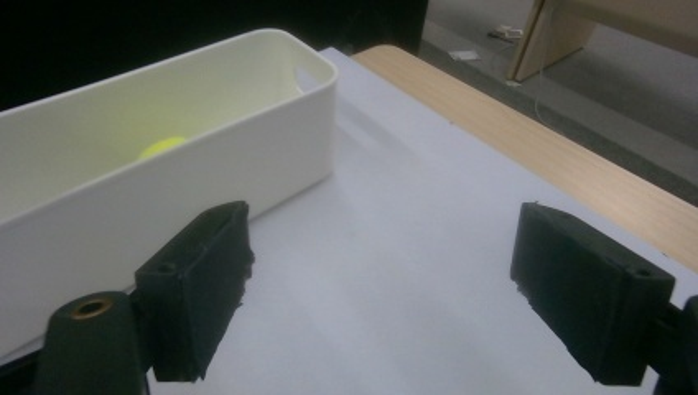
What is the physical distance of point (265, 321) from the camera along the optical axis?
0.229 m

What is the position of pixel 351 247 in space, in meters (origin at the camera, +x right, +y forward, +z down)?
(0.002, 0.264, 0.037)

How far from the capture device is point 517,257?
0.307 ft

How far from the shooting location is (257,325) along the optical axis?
0.745 ft

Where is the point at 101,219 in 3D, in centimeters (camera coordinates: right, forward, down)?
(-13.5, 19.4, 1.2)

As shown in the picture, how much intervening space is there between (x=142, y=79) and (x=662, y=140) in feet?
5.607

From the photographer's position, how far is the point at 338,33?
4.403 ft

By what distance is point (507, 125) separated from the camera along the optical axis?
1.268 ft

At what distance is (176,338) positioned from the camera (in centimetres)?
6.5

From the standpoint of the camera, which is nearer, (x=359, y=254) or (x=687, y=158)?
(x=359, y=254)

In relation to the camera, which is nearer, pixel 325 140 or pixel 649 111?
pixel 325 140

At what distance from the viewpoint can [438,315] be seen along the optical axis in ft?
0.758

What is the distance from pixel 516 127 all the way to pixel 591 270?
352 mm

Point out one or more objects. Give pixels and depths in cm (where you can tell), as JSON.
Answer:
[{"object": "bin", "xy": [206, 157], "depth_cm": 21.1}, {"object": "yellow-green ball", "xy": [162, 148]}]

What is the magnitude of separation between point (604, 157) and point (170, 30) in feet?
4.814

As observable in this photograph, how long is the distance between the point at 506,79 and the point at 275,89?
1528 mm

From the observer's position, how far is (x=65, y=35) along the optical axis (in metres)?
0.841

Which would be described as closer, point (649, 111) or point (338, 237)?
point (338, 237)
